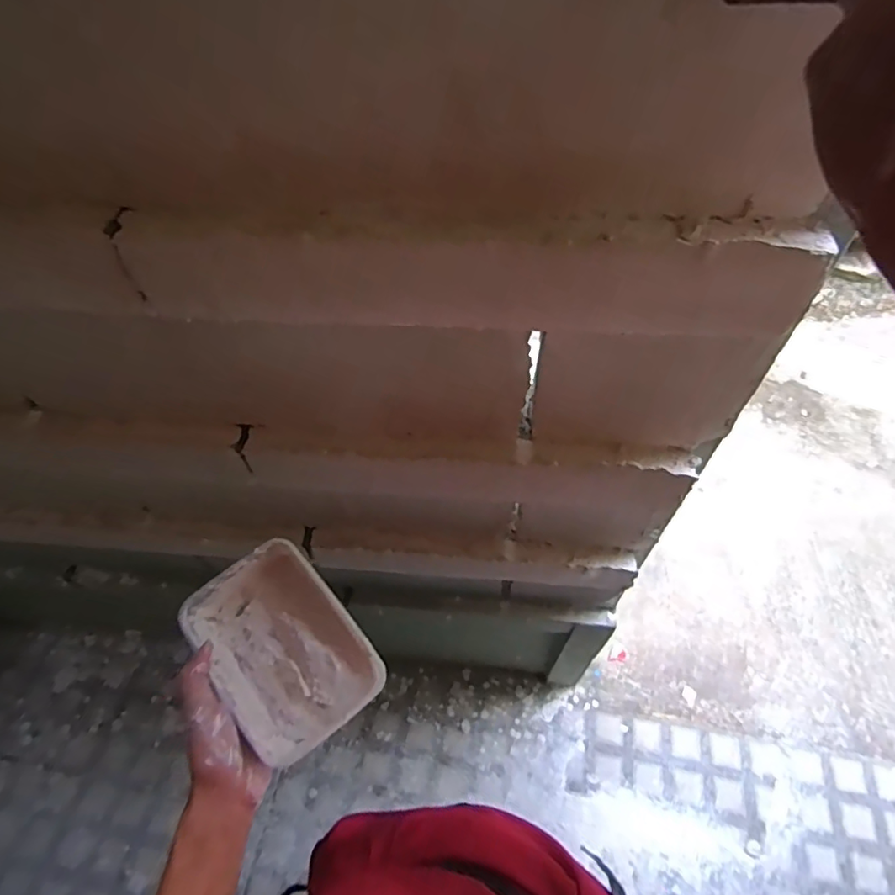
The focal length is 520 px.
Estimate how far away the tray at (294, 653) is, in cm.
46.5
